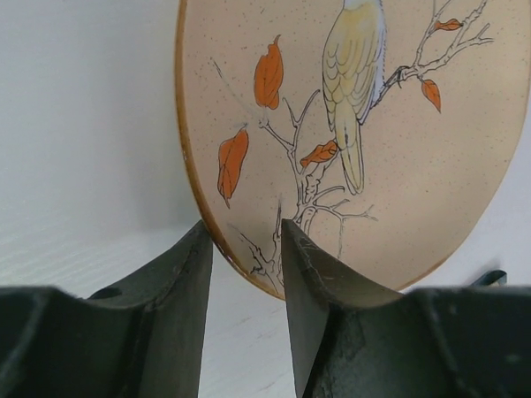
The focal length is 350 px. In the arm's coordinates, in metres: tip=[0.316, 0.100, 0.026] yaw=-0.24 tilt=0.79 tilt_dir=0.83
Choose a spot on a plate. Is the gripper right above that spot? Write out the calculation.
Plate: pixel (352, 105)
Spot straight below the gripper: (245, 229)
Offset right in the image ≈ 0.059 m
Offset up in the image ≈ 0.053 m
Image right, in the arm's axes = (cos(yaw), sin(yaw)) = (cos(-0.24), sin(-0.24)) = (0.971, -0.238)
Image up, in the arm's axes = (-sin(yaw), cos(yaw)) = (0.238, 0.971)
Move = offset right · image right + offset up · image up = 0.059 · (0.971, -0.238) + 0.053 · (0.238, 0.971) = (0.070, 0.037) m
Target = tip + move = (0.316, 0.100) + (0.070, 0.037) = (0.386, 0.137) m
Length of the move = √(0.070² + 0.037²) = 0.079 m
Lined up (within 0.02 m)? 0.079 ≥ 0.02, so no
